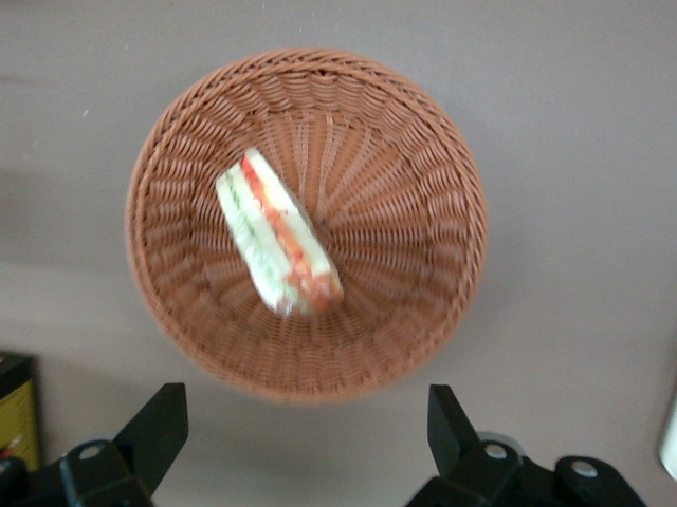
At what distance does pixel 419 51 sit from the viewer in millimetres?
347

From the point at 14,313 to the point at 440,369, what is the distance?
438mm

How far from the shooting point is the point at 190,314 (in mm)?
369

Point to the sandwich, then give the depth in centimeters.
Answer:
[277,235], 28.6 centimeters

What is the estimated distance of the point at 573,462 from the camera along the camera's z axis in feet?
0.320

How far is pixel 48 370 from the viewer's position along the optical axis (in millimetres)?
431

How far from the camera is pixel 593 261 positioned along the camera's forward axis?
38.5cm

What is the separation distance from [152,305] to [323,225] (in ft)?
0.531

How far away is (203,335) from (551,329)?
33.3 centimetres

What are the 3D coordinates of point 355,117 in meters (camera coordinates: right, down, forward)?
(0.013, -0.122, 0.354)

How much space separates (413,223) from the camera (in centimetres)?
37.2

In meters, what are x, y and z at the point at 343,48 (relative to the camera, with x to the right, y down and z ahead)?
(0.002, -0.180, 0.348)

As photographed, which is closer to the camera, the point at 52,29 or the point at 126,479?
the point at 126,479

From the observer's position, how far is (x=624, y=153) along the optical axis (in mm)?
361

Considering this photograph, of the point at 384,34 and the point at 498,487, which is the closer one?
the point at 498,487

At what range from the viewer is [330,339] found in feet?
1.305

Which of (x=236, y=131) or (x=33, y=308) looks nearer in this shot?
(x=236, y=131)

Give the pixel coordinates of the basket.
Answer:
[423, 138]

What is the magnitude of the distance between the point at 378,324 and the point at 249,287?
5.01 inches
